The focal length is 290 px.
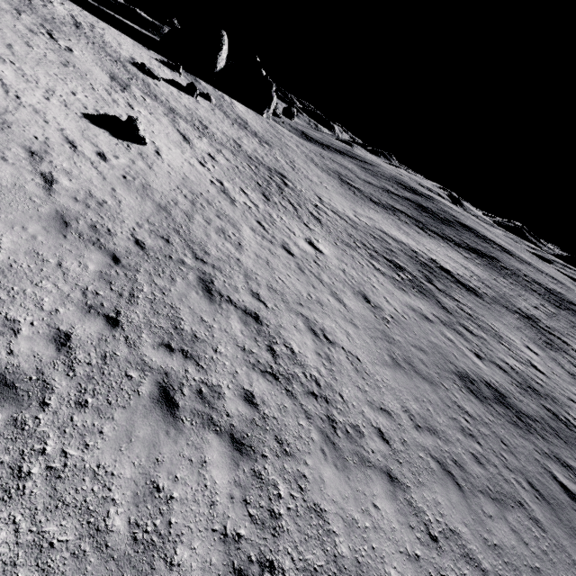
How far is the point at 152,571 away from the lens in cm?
407

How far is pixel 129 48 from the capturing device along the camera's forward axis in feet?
95.5

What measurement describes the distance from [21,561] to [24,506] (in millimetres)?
598

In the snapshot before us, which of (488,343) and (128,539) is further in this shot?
(488,343)

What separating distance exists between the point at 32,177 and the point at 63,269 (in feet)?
12.6

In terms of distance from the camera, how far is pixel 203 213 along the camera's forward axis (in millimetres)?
12969

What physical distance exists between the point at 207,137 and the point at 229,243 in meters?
15.7

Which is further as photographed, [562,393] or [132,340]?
[562,393]

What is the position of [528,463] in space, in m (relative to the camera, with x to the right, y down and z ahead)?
(8.94, 6.53, 10.70)

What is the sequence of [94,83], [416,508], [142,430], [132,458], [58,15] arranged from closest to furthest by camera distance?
[132,458], [142,430], [416,508], [94,83], [58,15]

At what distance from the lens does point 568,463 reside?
11875mm

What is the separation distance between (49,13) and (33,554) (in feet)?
108

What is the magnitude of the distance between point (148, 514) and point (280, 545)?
2.36 meters

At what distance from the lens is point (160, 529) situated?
4441 millimetres

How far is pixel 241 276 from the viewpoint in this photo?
10852 millimetres

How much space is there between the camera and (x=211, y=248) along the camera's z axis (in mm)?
11109

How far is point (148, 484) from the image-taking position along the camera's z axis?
477 centimetres

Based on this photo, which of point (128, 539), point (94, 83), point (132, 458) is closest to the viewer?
point (128, 539)

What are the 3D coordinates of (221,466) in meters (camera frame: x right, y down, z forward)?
(-1.28, 3.46, 5.58)

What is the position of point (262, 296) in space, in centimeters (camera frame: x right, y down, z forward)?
(-94, 31, 1060)

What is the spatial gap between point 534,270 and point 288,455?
6209 centimetres

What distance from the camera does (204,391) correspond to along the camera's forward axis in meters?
6.54

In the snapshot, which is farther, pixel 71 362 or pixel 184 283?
pixel 184 283
